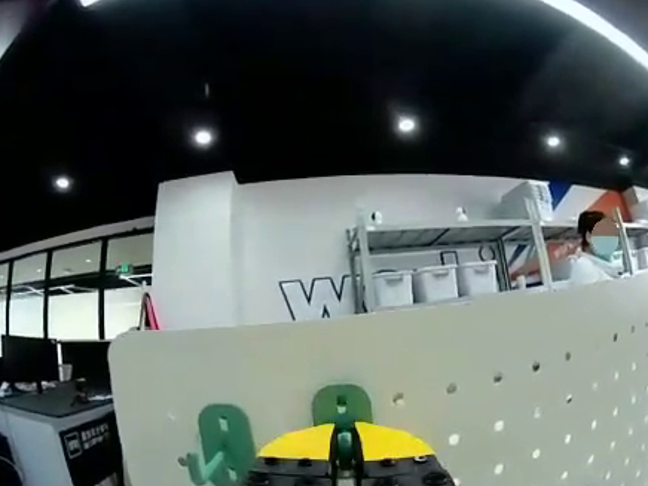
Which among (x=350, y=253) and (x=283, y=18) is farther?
(x=350, y=253)

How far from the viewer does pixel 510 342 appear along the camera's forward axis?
0.422ft

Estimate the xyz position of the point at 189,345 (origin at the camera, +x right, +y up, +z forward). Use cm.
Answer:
(-6.1, -4.4, 12.6)

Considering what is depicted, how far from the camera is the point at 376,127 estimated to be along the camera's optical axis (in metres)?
2.753

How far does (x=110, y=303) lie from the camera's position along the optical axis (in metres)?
2.914

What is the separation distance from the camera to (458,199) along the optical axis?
9.532 ft

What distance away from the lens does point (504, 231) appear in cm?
239.6

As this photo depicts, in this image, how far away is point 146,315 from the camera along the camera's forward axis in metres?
2.080

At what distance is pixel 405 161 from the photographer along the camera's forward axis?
2.984 meters

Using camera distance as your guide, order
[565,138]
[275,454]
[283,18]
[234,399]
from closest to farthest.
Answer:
[275,454], [234,399], [283,18], [565,138]

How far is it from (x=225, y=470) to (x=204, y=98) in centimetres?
276.6

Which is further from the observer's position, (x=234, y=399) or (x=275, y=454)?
(x=234, y=399)

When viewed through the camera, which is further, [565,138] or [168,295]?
[565,138]

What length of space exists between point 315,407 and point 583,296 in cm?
16.3

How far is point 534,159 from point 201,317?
383.1 cm

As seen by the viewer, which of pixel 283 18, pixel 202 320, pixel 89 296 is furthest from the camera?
pixel 89 296

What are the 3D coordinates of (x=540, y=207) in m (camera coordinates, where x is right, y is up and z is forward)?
(1.917, 0.373, 2.317)

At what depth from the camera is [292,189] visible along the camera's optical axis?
2862mm

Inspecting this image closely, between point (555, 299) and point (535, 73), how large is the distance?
2.933 m

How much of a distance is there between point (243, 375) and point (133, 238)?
3740mm

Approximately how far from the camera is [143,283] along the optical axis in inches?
117.45

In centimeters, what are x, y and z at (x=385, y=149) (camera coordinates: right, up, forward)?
(59.0, 92.3, 293.7)

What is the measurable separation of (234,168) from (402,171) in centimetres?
162.8
